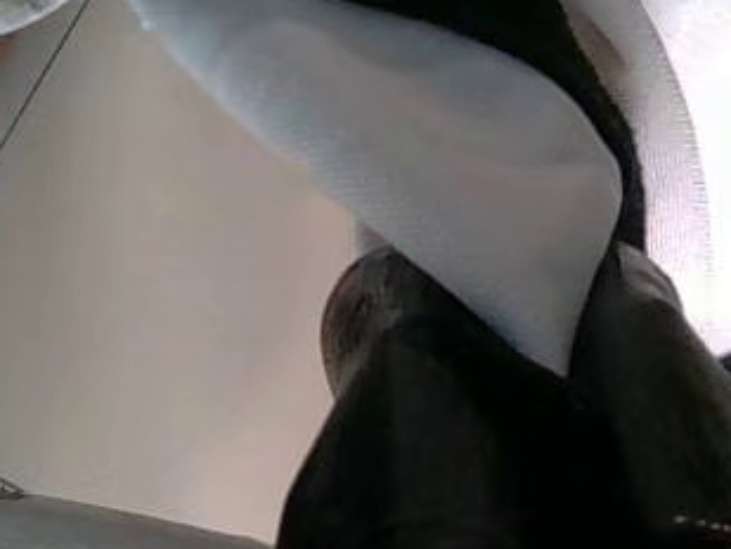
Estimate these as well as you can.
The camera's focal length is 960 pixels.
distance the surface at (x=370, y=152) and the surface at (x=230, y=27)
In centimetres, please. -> 1.3 cm
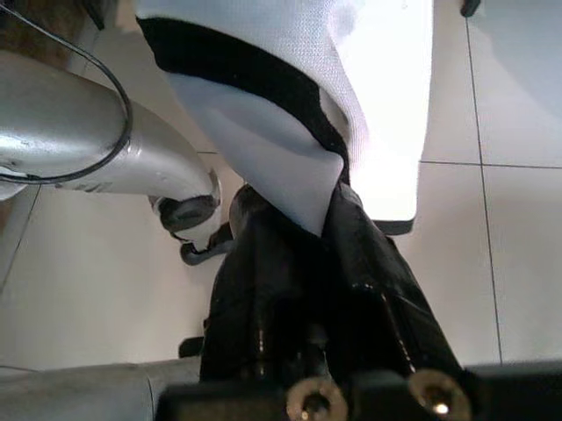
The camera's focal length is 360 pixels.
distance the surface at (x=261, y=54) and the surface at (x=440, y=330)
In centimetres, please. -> 6.3 cm
